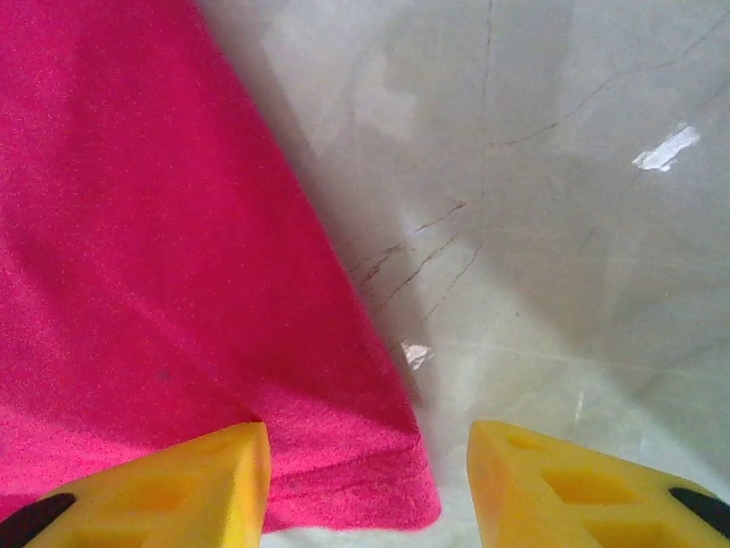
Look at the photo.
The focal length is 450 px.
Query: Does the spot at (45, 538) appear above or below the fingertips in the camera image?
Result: below
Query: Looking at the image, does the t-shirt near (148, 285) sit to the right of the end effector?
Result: no
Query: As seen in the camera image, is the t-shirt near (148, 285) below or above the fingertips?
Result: above
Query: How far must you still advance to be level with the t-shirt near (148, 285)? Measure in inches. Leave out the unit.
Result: 0.5
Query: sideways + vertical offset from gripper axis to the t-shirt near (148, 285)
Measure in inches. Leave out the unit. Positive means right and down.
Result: (-1.8, -1.2)
